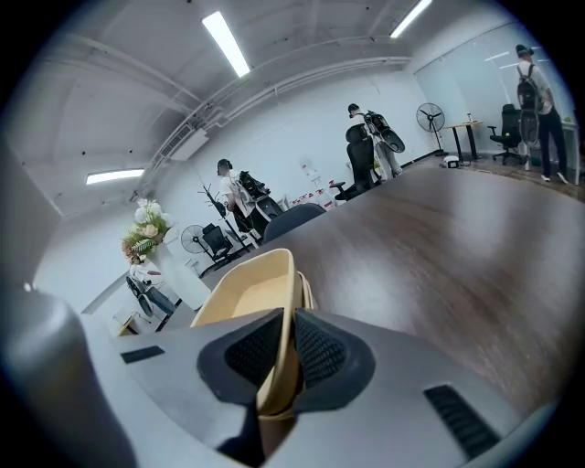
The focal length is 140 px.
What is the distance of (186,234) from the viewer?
3.002 metres

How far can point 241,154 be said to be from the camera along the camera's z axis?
2.649 m

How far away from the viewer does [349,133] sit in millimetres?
1098

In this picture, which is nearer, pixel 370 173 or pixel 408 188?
pixel 408 188

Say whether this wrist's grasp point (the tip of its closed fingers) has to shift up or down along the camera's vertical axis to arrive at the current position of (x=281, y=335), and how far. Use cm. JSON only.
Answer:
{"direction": "down", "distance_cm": 2.1}

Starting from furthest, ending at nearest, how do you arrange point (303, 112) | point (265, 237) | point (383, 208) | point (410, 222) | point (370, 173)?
point (303, 112), point (370, 173), point (265, 237), point (383, 208), point (410, 222)

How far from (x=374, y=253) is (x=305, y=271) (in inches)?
5.24

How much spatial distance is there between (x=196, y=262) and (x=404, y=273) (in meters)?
4.579

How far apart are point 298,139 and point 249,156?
111.9 cm

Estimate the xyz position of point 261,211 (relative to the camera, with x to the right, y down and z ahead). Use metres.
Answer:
(-0.355, -0.334, 1.582)

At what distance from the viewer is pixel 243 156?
266.3 cm

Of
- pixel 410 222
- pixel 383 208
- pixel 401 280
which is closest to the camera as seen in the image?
pixel 401 280

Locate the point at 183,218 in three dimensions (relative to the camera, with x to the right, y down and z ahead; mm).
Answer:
(-2925, -593, 3125)

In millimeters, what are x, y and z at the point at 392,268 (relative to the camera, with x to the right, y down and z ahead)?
(144, 40, 169)

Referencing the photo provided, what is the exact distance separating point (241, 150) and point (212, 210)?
1.580 metres

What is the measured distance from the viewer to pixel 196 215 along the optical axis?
3112mm

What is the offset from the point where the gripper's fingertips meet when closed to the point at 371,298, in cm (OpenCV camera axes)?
(10.8, 2.2, 4.7)

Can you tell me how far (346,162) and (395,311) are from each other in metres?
3.214

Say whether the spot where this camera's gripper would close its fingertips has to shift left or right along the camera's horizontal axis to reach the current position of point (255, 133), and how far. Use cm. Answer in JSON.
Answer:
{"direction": "left", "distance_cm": 77.4}

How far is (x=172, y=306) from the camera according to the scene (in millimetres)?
1930

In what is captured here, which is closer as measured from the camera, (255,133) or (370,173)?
(370,173)

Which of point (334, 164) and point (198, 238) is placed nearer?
point (334, 164)

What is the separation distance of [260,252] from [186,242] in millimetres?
3596

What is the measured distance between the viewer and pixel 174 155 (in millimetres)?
2032

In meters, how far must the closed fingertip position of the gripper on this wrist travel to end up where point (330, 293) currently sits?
0.114

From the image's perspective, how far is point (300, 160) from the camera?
2659mm

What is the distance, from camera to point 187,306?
43.5 cm
